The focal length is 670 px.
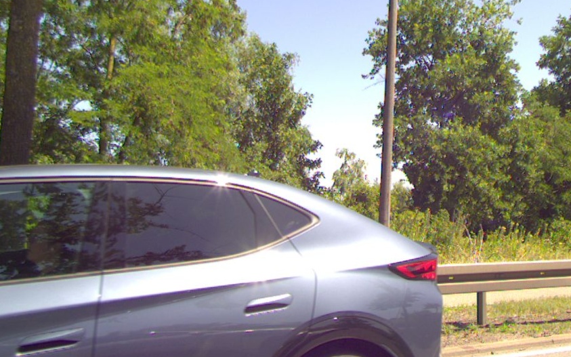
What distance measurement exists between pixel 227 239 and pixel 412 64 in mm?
22603

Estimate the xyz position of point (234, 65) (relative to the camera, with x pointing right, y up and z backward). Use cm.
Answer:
(-208, 452, -2813)

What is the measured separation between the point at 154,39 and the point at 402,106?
10697mm

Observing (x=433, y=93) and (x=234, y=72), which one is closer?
(x=433, y=93)

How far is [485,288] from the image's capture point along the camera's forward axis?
362cm

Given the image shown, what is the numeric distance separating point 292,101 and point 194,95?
25.6 ft

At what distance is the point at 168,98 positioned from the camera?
18589 mm

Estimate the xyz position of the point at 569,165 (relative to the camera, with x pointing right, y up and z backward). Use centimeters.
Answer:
(1069, 47, -2432)

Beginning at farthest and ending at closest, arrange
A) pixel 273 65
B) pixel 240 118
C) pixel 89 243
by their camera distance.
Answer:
1. pixel 240 118
2. pixel 273 65
3. pixel 89 243

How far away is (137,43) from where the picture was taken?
63.0 ft

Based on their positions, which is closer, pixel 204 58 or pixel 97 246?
pixel 97 246

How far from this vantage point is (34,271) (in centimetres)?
273

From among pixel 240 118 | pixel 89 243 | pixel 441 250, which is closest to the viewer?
pixel 89 243

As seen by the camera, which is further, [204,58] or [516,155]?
[516,155]

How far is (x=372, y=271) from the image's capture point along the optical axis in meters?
3.34

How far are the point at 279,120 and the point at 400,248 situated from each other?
22.1 m

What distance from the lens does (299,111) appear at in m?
26.6

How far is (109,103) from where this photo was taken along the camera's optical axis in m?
18.9

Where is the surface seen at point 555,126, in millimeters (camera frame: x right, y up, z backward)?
(10791, 2015, -25826)

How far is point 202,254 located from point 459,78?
2039cm

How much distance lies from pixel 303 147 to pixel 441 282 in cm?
2380

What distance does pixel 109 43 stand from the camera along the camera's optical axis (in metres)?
20.5

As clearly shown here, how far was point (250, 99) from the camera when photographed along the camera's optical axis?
30.8 meters
